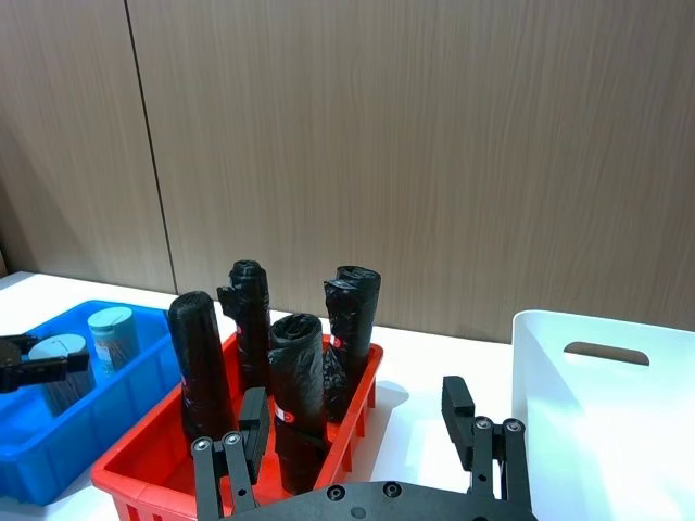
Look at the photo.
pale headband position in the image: no pale headband in view
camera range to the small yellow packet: no small yellow packet in this image
